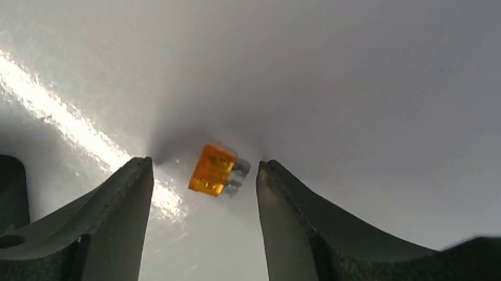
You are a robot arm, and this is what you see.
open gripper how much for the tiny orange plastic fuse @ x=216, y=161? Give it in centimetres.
Maybe 1.2 centimetres.
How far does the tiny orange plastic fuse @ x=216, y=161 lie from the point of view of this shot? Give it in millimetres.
It's 151 millimetres away.
